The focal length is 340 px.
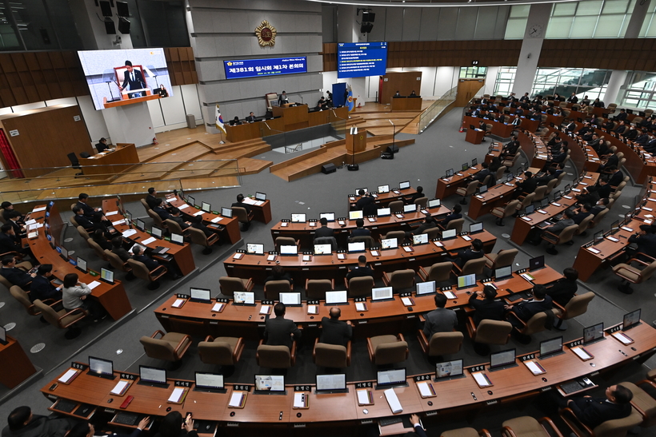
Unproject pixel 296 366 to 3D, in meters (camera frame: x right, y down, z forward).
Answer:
(-0.53, 2.47, 5.61)

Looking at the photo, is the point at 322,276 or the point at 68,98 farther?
the point at 68,98

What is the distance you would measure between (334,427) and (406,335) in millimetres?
2326

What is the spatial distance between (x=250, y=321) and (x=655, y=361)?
659 cm

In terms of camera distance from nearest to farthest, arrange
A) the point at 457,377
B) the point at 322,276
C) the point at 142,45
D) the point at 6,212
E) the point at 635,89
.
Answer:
1. the point at 457,377
2. the point at 322,276
3. the point at 6,212
4. the point at 142,45
5. the point at 635,89

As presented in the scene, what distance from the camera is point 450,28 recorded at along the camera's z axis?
78.8ft

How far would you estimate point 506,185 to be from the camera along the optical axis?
10703 millimetres

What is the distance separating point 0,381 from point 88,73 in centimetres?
1175

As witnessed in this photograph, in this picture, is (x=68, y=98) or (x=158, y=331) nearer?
(x=158, y=331)

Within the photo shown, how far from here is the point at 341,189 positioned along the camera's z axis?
40.9ft

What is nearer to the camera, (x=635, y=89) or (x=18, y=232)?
(x=18, y=232)

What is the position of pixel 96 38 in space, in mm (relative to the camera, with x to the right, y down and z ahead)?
(-8985, -6984, 13047)

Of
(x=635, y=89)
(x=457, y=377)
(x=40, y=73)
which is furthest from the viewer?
(x=635, y=89)

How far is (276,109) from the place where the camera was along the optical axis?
1725 centimetres

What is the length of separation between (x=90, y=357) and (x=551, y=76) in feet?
91.2

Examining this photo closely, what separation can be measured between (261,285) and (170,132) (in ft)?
44.5

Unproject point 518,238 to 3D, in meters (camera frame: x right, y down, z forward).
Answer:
(4.98, 0.52, 8.82)

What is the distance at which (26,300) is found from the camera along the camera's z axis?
19.8 feet

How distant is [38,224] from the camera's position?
861 cm

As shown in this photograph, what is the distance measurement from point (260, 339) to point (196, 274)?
9.65 feet

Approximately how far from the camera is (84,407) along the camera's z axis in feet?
14.1

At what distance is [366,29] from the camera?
66.9 ft

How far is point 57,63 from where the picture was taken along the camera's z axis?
1270 centimetres
